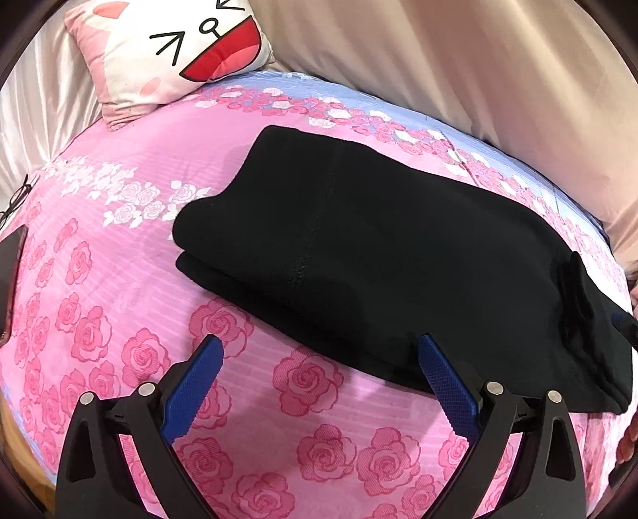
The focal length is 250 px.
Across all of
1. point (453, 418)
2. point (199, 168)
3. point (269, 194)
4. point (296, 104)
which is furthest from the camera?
point (296, 104)

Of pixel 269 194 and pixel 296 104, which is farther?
pixel 296 104

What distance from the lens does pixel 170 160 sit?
0.656 ft

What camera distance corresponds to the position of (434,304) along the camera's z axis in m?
0.128

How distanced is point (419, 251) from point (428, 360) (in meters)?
0.070

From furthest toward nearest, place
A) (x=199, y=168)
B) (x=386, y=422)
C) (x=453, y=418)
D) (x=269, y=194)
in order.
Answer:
(x=199, y=168)
(x=269, y=194)
(x=386, y=422)
(x=453, y=418)

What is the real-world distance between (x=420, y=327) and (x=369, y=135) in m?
0.262

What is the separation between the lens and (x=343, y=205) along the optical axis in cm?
14.9

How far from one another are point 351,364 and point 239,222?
0.098 m

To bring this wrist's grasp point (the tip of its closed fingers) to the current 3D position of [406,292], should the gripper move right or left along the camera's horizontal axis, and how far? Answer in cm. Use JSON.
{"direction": "right", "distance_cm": 4.6}

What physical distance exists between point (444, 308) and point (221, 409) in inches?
5.20

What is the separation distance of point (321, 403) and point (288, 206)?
0.367 feet

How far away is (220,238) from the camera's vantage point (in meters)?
0.120

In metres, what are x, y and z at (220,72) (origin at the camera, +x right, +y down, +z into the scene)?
(-0.190, -0.367, 0.326)

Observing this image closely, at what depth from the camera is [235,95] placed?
32.1 centimetres

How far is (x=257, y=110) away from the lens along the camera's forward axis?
0.941 ft

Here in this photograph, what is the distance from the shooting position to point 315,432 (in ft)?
0.333

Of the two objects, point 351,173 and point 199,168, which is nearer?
point 351,173

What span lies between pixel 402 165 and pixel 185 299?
18.6 centimetres

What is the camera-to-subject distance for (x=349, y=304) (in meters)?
0.116

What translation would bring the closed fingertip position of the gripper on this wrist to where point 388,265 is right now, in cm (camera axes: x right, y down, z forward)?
(3.8, -3.6, 0.2)

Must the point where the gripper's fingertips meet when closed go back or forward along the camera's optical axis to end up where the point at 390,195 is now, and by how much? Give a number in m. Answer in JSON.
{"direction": "forward", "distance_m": 0.028}

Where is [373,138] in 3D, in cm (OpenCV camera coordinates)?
(6.7, -16.4, 28.0)

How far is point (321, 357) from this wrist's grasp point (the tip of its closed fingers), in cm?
1.5

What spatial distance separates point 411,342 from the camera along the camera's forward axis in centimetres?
11.4

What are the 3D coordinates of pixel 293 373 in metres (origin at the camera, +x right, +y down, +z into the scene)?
(-0.014, 0.055, 0.118)

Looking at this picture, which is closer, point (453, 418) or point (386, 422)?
point (453, 418)
